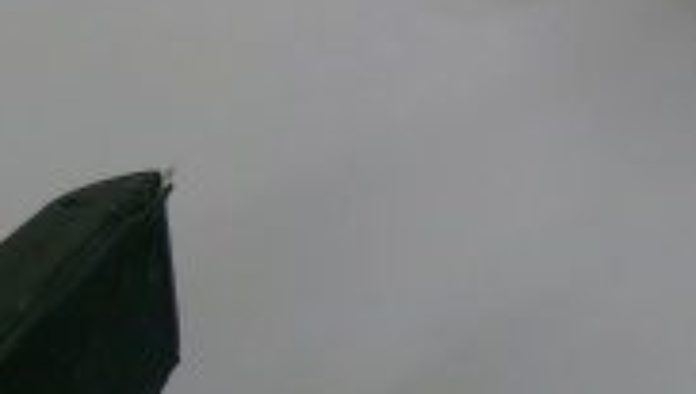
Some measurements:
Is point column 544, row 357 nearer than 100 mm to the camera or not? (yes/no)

no

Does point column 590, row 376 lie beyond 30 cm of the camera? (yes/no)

no

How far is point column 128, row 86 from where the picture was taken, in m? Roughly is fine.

approximately 0.26 m

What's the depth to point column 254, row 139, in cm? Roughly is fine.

approximately 25 cm

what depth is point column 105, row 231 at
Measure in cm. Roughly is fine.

approximately 8 cm

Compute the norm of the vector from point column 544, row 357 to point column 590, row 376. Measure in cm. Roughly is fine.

approximately 1 cm

